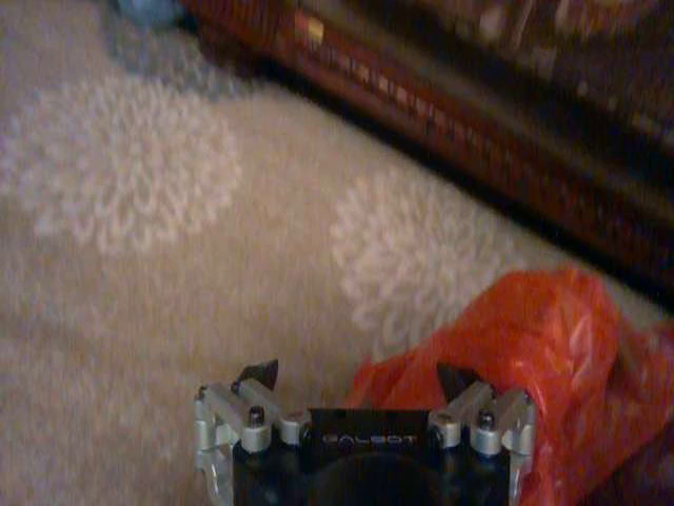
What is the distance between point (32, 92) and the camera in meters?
0.540

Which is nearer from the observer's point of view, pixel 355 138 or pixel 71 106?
pixel 71 106

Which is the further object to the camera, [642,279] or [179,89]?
[642,279]

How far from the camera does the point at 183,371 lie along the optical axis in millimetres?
398

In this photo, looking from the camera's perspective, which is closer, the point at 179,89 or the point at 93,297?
the point at 93,297

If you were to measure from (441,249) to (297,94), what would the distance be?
0.421m

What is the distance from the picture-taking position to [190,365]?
40.4cm

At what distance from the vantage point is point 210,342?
1.401 ft

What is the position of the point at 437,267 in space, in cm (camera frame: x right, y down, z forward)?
(17.9, 1.5, 64.0)

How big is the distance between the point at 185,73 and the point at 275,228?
14.13 inches

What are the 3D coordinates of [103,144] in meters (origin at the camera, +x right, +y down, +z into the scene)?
(-0.372, -0.130, 0.531)

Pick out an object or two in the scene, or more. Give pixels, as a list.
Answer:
- bag [527,348]

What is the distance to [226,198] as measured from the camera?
55.8 cm

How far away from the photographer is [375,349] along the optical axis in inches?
19.64

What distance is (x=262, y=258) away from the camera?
0.519 meters

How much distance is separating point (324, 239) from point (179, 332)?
0.252 meters

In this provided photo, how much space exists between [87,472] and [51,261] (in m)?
0.206

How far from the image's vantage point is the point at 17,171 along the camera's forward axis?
45.8 centimetres
